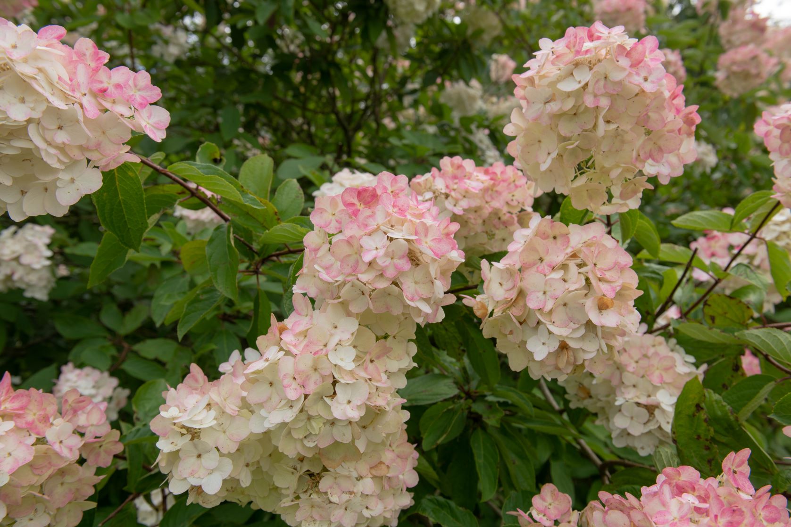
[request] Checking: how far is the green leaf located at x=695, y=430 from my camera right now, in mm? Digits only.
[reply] 462
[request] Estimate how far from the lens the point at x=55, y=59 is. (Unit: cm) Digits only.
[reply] 37.0
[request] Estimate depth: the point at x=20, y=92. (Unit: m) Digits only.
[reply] 0.360
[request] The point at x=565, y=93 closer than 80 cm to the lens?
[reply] yes
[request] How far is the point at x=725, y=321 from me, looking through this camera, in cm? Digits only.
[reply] 56.3
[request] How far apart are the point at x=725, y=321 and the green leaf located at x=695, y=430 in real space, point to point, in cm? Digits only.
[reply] 14.1
